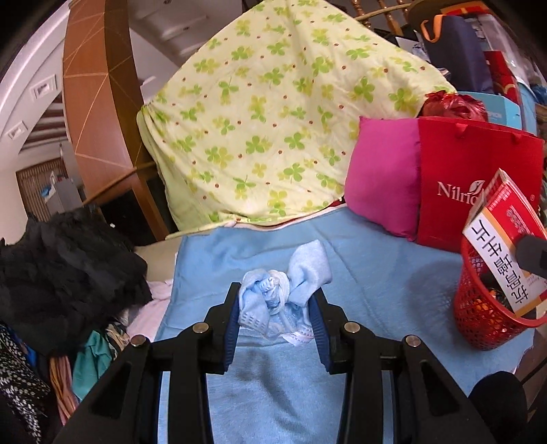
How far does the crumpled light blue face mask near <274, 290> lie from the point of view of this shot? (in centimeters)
The z-distance from the camera to the crumpled light blue face mask near <274, 290> is 10.8 cm.
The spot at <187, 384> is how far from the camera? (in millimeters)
In camera coordinates, the spot at <187, 384> has a depth of 50 mm.
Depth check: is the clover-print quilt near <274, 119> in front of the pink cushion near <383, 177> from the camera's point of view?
no
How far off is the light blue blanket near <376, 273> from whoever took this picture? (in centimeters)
The distance between the lens and the light blue blanket near <376, 273> is 44.6 cm.
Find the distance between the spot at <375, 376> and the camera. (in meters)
The spot at <375, 376> sits 0.051 m from the camera.
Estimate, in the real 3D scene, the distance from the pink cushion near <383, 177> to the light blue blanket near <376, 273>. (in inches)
The pink cushion near <383, 177> and the light blue blanket near <376, 273> are 11.0 in apart.
